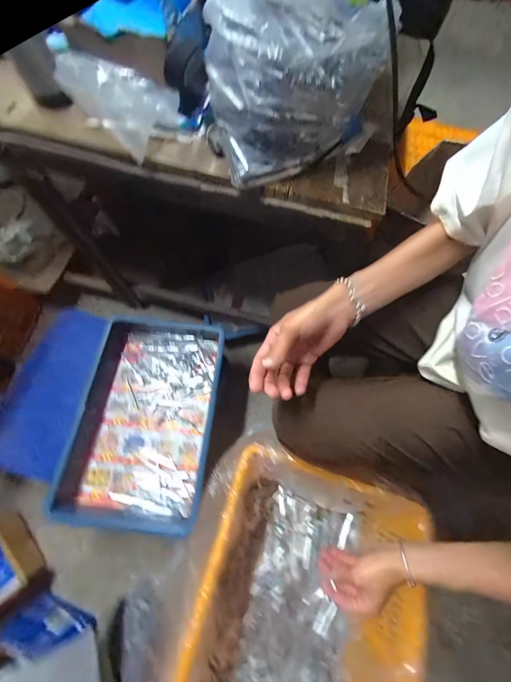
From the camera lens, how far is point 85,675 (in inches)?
21.79

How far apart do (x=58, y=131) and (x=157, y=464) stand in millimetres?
613

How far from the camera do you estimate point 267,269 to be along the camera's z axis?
854mm

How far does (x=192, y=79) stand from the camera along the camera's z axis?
38.1 centimetres

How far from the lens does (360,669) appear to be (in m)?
0.420

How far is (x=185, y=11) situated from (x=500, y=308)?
0.526 metres

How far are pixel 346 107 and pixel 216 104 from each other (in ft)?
0.515

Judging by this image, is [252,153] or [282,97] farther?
[252,153]

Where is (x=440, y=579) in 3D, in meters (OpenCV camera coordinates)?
(0.228, 0.293, 0.311)

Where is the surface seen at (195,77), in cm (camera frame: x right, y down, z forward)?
(-9.2, -40.4, 38.7)

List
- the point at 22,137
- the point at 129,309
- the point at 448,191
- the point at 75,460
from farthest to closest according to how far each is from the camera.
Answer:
the point at 129,309 → the point at 75,460 → the point at 22,137 → the point at 448,191

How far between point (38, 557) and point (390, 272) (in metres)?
0.919

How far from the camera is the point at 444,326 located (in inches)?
14.57

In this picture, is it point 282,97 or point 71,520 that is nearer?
point 282,97

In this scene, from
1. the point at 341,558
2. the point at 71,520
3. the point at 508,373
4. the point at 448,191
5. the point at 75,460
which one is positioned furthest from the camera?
the point at 75,460

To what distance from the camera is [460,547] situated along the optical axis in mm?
325

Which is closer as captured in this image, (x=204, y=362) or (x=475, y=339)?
(x=475, y=339)

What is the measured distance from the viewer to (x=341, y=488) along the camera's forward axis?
0.615m

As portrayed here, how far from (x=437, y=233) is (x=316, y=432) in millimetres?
297

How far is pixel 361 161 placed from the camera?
36.9 cm

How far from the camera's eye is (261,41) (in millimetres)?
253

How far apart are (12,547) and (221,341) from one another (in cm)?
65.0

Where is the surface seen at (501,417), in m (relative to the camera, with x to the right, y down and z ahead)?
(0.258, 0.080, 0.264)
